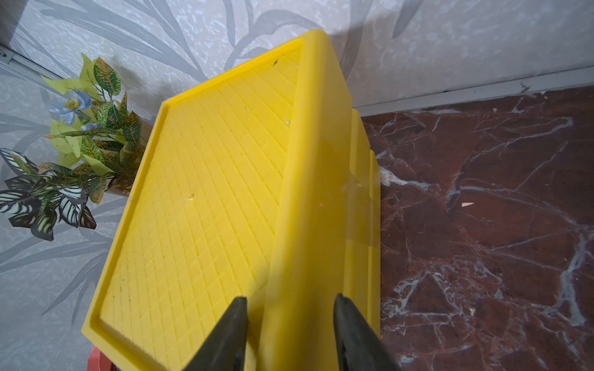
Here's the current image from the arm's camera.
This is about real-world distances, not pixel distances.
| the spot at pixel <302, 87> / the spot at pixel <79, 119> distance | 50 centimeters |
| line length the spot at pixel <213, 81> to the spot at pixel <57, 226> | 67 centimeters |
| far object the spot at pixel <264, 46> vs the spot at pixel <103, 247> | The spot at pixel <103, 247> |
